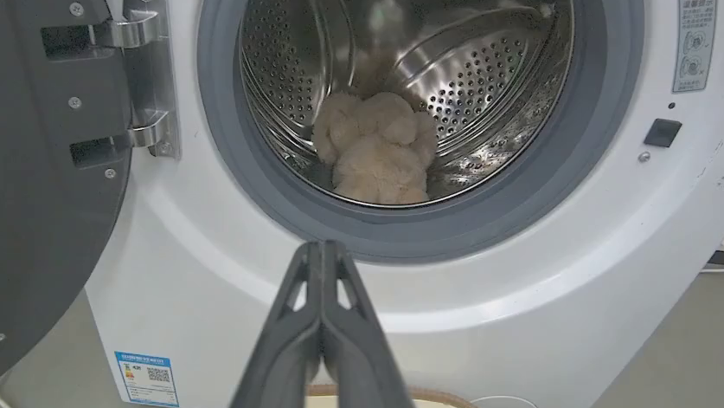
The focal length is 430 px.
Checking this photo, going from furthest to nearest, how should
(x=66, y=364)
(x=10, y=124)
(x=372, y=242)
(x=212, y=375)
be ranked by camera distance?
(x=66, y=364), (x=212, y=375), (x=372, y=242), (x=10, y=124)

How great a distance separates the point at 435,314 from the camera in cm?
45.7

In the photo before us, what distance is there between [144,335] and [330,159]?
0.379 meters

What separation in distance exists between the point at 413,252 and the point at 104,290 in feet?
1.075

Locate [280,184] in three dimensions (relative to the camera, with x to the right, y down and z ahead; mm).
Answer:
(-82, -19, 411)

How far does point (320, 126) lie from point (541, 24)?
382 millimetres

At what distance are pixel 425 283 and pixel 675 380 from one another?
639 mm

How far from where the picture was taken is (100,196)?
302 mm

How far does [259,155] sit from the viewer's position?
1.262 ft

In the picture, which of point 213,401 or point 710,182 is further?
point 213,401

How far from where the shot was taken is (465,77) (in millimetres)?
729

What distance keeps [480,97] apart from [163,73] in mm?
555

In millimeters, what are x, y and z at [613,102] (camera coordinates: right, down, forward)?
(193, -78, 339)

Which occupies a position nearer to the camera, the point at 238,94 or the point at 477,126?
the point at 238,94

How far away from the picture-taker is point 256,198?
38.8 centimetres

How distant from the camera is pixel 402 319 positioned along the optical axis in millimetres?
457

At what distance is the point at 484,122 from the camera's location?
753mm

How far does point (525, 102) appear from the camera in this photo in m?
0.722

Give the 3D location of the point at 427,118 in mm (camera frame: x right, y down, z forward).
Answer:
(107, -144, 730)

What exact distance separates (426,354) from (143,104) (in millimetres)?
380

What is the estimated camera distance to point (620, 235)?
0.400 metres

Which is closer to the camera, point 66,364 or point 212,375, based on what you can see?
point 212,375

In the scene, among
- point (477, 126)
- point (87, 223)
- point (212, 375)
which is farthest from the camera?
point (477, 126)
